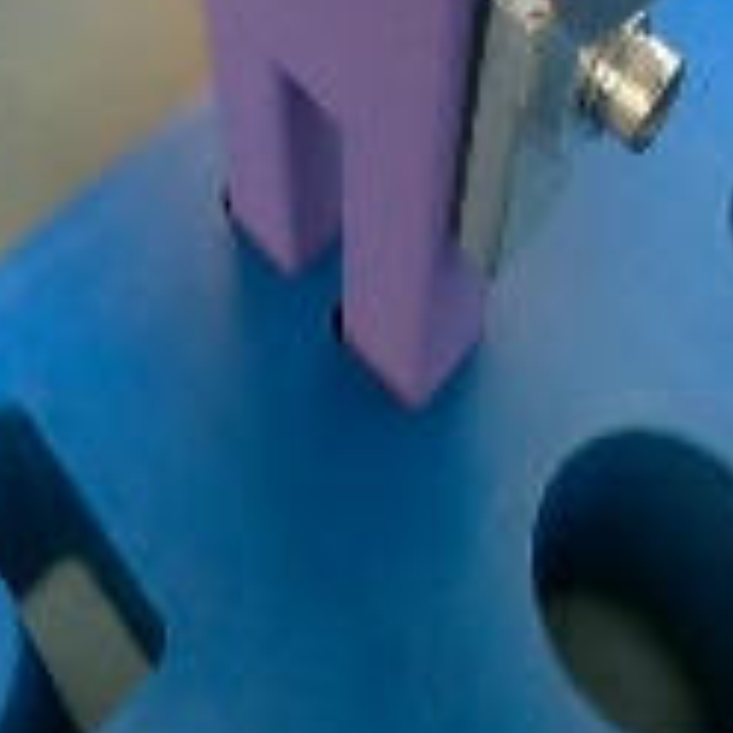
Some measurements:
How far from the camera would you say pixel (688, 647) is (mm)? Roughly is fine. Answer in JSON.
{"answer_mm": 193}
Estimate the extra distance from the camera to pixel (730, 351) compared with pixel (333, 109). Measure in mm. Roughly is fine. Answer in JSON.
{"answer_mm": 32}
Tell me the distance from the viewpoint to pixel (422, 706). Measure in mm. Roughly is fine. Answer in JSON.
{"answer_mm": 146}
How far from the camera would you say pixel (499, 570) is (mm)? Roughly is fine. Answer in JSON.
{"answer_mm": 155}
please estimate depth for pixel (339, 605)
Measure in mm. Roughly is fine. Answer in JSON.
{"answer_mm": 153}
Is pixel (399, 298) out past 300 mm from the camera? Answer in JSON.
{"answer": false}
